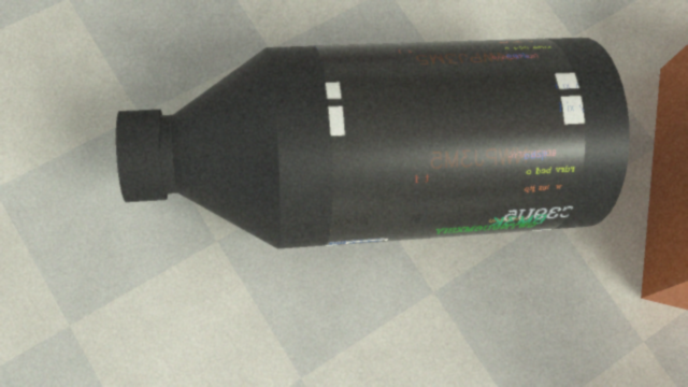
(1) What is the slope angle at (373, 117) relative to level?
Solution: Approx. 9°.
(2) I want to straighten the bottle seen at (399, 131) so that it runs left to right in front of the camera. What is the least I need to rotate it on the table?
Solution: Approx. 6°.
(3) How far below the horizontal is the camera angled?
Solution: Approx. 70°.
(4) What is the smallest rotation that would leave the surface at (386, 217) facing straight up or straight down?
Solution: Approx. 65°.
